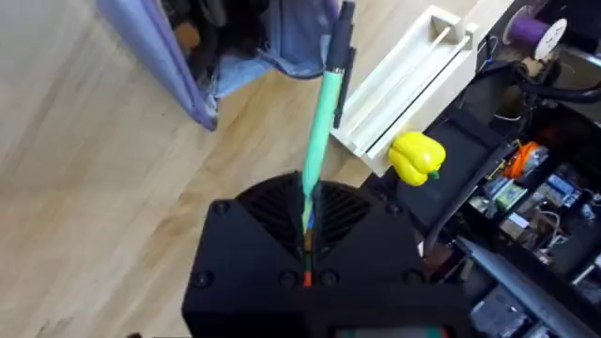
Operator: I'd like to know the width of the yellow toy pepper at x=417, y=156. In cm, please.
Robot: 6.1 centimetres
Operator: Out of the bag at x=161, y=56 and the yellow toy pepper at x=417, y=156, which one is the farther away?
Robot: The yellow toy pepper
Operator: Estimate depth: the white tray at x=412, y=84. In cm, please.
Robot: 40.6 centimetres
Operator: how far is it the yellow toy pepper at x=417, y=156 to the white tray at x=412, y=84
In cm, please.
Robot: 8.8 centimetres
